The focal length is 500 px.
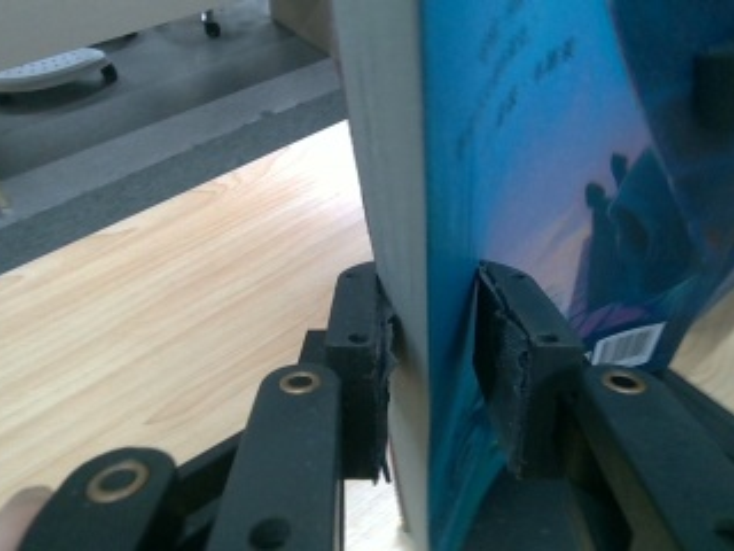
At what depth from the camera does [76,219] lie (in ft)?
4.18

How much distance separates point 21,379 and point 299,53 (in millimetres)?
1732

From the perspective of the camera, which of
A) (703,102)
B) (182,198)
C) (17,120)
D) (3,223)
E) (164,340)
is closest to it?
(703,102)

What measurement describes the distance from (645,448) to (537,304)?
1.27 inches

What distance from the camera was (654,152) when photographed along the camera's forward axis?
148 millimetres

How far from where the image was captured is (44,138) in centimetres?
150.4

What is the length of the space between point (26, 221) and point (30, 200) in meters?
0.08

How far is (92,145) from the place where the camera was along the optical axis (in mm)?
1473

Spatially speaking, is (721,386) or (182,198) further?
(182,198)

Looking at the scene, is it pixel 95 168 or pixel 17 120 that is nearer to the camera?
pixel 95 168

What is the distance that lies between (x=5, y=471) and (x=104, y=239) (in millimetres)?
180

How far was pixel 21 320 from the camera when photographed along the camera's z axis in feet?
1.14

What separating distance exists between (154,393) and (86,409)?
0.133ft

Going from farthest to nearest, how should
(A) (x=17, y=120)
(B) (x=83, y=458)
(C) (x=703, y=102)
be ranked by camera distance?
1. (A) (x=17, y=120)
2. (B) (x=83, y=458)
3. (C) (x=703, y=102)

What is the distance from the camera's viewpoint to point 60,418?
298mm

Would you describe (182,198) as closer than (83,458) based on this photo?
No

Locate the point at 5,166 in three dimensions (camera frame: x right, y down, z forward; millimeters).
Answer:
(-1033, -312, 1429)

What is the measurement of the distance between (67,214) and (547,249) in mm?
1421

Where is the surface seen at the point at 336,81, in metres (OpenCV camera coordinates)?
(-0.103, -0.657, 1.679)

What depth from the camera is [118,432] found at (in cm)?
29.2

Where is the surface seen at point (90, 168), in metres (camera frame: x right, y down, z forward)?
(-0.777, -0.300, 1.404)

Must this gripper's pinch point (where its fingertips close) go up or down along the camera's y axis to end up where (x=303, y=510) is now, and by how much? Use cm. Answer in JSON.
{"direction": "down", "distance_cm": 1.8}

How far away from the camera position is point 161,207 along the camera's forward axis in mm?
418

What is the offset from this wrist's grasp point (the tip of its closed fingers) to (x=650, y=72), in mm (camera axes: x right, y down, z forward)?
(62, -60, 16)

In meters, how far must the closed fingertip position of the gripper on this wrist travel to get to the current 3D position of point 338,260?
0.26

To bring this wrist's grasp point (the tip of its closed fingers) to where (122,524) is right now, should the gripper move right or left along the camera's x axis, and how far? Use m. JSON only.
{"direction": "left", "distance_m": 0.039}

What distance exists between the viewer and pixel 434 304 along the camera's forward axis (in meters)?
0.09
